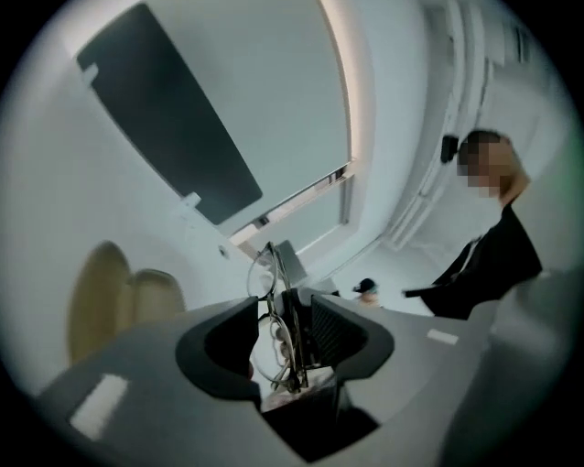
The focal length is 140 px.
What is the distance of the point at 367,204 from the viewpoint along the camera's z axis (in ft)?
4.06

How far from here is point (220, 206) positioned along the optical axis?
1.559ft

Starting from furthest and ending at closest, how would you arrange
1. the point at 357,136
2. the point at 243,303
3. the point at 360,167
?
the point at 360,167 → the point at 357,136 → the point at 243,303

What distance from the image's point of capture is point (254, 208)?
0.82m

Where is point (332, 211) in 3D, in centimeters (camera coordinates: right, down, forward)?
(41.2, -22.7, 135.5)

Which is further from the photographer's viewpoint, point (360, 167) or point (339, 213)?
point (339, 213)

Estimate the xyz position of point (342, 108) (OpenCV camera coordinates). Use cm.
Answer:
(29.5, -71.8, 60.4)

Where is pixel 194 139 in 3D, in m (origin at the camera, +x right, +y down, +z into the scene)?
(-0.272, -0.262, 0.292)

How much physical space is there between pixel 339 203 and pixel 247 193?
105.0 centimetres

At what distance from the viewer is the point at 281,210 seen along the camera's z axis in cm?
109.0

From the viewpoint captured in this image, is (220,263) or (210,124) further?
(220,263)

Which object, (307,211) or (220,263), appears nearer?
(220,263)

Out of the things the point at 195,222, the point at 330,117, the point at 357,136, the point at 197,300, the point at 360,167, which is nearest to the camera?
the point at 197,300

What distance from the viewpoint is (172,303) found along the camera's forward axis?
173 mm

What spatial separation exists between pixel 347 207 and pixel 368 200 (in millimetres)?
267

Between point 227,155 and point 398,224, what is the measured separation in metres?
2.75

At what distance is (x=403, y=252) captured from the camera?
2385 mm

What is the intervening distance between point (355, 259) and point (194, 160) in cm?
274.8

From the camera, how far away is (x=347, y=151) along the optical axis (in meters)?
0.86

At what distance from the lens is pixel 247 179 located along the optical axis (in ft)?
1.50

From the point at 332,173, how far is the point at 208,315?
1.07m

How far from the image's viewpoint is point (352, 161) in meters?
0.96

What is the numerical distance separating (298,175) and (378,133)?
582mm
